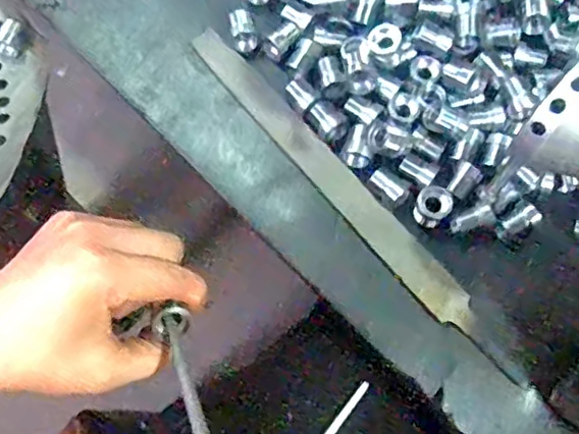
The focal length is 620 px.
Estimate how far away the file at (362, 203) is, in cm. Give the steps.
Edge pixels: (195, 38), (526, 382)
Actual span ≈ 30.2 cm
Span in the image = sqrt((526 - 195)^2 + (382 - 38)^2) = 477 px
Distance from the camera = focal length * actual span / span in the image = 620 * 30.2 / 477 = 39.3 cm
